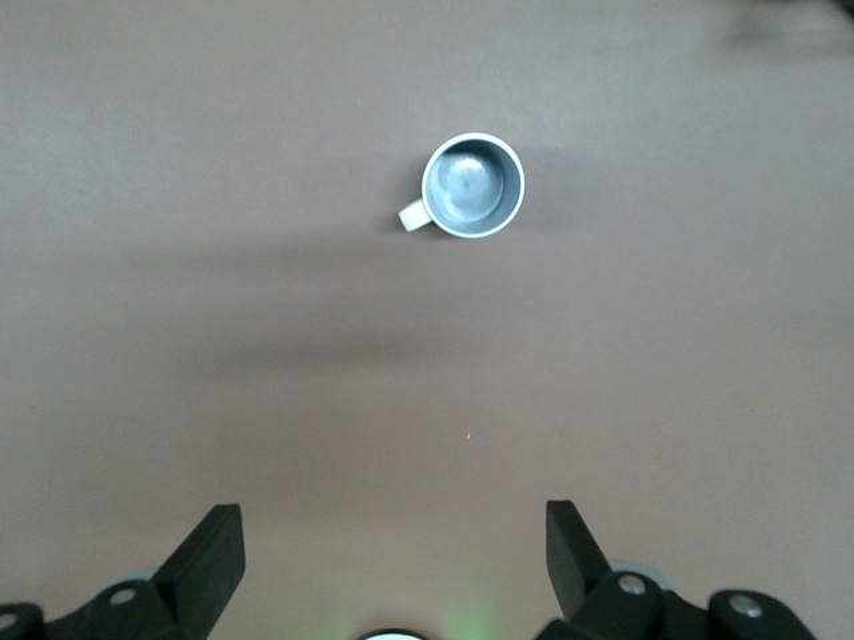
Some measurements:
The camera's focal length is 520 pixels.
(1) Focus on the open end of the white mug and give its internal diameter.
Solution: about 80mm
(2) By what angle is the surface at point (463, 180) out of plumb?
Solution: about 89°
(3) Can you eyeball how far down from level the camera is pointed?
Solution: about 74°
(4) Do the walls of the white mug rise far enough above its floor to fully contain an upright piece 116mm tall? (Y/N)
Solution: N
